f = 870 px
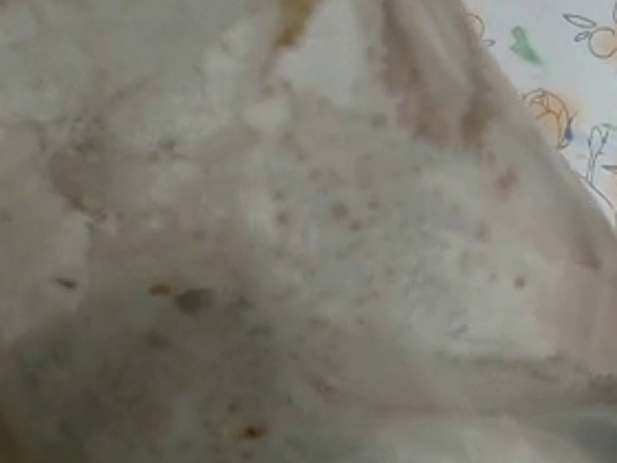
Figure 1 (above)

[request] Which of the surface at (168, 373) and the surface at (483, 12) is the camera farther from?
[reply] The surface at (483, 12)
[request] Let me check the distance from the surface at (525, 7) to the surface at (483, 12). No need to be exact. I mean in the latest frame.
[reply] 13 mm
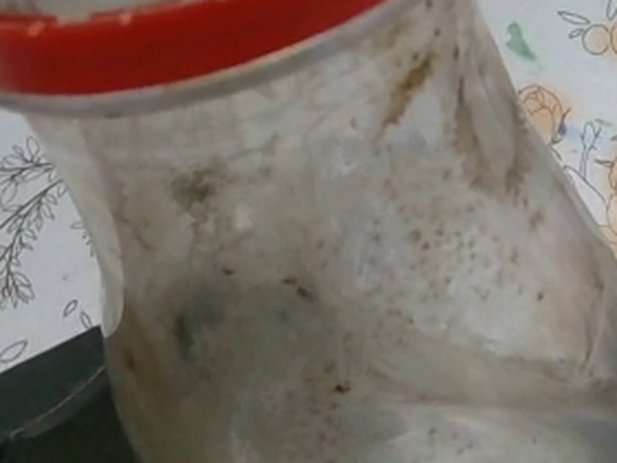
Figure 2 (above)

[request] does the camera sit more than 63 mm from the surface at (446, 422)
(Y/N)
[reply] Y
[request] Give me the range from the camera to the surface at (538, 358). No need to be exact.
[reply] 84 mm
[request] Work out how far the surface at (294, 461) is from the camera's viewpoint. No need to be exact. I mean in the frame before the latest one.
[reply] 74 mm
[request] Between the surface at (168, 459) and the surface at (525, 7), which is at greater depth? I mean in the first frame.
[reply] The surface at (525, 7)
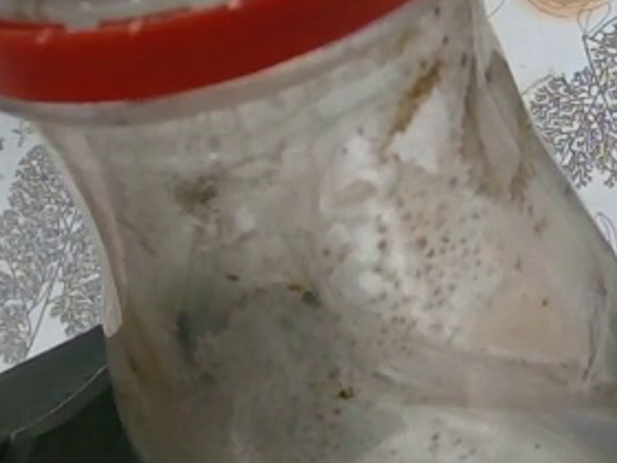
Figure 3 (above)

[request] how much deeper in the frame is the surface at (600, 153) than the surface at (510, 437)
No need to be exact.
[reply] 230 mm
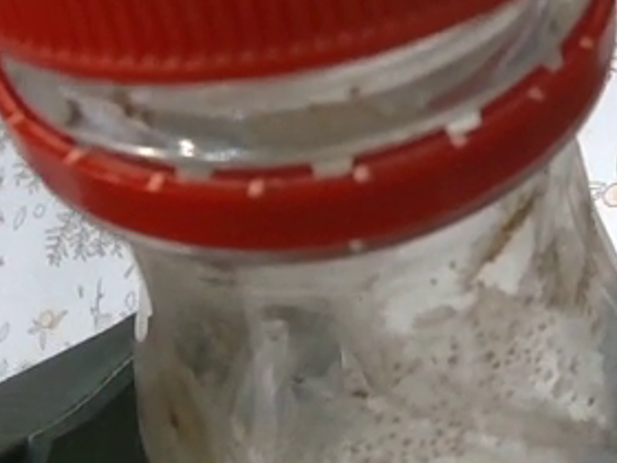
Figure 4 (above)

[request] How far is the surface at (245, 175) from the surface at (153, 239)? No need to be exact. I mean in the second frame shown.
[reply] 12 mm
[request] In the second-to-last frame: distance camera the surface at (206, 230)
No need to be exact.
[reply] 75 mm
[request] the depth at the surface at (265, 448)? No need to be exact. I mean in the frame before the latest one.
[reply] 83 mm
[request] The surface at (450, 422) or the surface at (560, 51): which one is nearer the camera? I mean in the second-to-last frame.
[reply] The surface at (450, 422)
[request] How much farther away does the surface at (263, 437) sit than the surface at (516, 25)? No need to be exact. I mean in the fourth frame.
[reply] 22 mm
